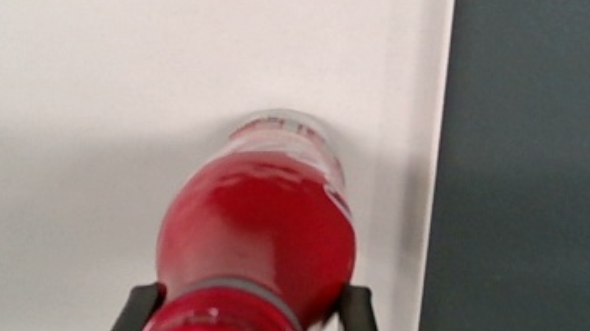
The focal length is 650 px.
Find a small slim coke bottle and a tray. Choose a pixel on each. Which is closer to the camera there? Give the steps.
Small slim coke bottle: at (254, 247), depth ≈ 13.9 cm
Tray: at (9, 26), depth ≈ 28.1 cm
Depths: 13.9 < 28.1
Answer: small slim coke bottle
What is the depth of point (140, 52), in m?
0.28
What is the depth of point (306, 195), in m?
0.16
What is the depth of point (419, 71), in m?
0.28
